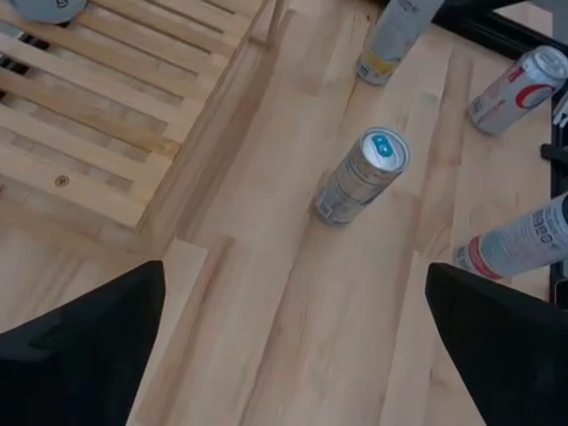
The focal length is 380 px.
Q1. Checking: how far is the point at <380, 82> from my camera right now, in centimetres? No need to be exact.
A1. 57 centimeters.

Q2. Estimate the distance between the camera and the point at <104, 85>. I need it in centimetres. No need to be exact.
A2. About 28 centimeters from the camera.

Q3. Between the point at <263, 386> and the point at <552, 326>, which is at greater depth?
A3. The point at <263, 386>, I'd say.

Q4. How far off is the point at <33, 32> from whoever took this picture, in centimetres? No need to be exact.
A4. 28 centimeters.

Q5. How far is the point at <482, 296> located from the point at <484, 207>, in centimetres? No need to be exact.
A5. Around 52 centimeters, point to point.

